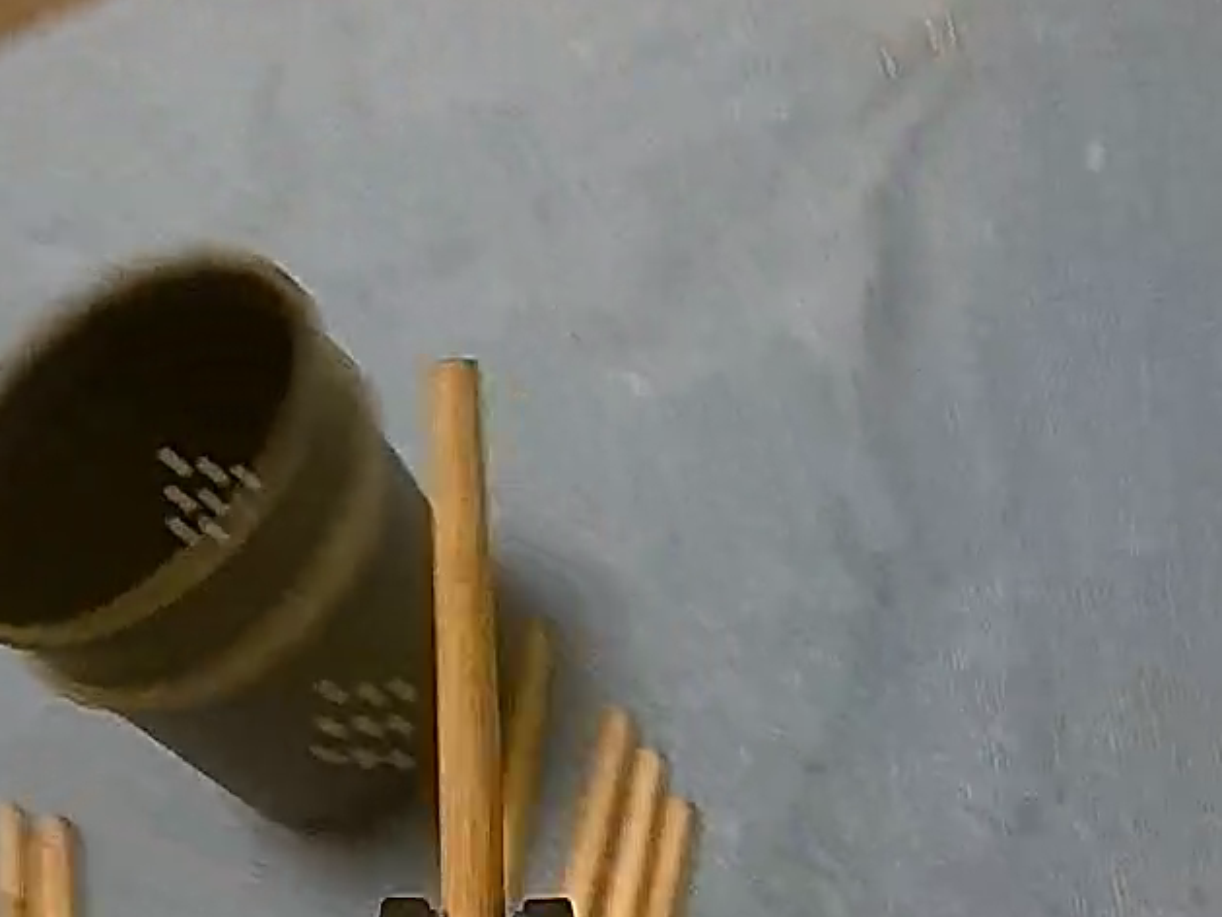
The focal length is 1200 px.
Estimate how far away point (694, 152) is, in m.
0.32
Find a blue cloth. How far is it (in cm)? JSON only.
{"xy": [1153, 513], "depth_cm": 22.1}
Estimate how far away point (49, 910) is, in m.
0.28
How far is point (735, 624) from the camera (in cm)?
24.7
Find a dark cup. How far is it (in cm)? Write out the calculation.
Pixel: (212, 601)
Edge pixels: (124, 716), (343, 356)
Size in the image = sqrt((343 - 124)**2 + (716 - 356)**2) = 421 px
Real size ~ 7.0 cm
Distance = focal length * real size / size in the image = 1200 * 7.0 / 421 = 20.0 cm
